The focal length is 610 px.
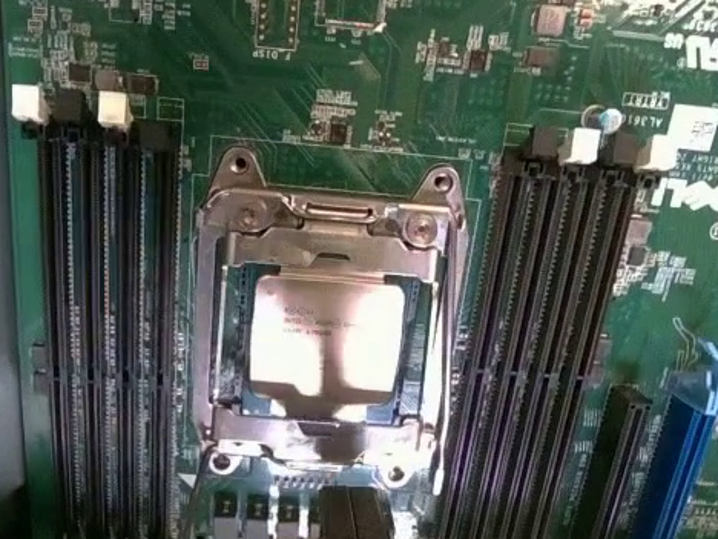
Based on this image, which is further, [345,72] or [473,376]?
[473,376]

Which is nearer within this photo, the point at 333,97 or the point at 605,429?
the point at 333,97

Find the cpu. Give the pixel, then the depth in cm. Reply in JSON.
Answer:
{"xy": [326, 340], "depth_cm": 17.2}

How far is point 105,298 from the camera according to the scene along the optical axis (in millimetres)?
170

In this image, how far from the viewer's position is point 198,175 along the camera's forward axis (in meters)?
0.16

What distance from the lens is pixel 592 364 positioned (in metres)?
0.19

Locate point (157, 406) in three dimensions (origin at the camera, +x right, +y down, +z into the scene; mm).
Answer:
(-62, 42, 181)

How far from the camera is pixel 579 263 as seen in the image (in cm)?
17.7

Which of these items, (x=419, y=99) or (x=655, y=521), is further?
(x=655, y=521)

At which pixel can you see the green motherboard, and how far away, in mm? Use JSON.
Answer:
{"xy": [428, 40], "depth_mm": 159}

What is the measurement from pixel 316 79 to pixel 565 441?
0.14 meters

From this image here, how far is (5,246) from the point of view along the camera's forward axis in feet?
0.53

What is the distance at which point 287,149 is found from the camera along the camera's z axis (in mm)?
164

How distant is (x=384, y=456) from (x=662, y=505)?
0.09m

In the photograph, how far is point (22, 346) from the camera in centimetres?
17.2

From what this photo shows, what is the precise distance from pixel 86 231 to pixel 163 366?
4.6 cm

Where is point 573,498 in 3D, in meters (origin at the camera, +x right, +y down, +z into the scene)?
(0.072, 0.077, 0.208)

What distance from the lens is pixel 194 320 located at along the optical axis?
0.572ft

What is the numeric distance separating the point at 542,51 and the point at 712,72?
47 millimetres
